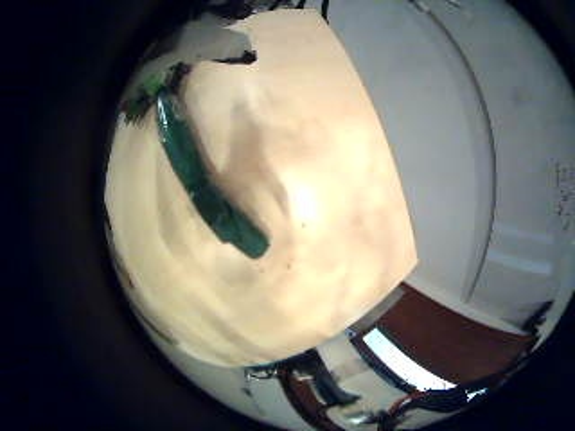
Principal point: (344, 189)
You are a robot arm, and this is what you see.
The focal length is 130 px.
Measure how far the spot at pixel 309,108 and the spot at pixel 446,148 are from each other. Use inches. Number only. 25
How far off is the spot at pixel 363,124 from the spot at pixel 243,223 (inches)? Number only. 9
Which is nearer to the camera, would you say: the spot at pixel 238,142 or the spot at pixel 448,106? spot at pixel 238,142
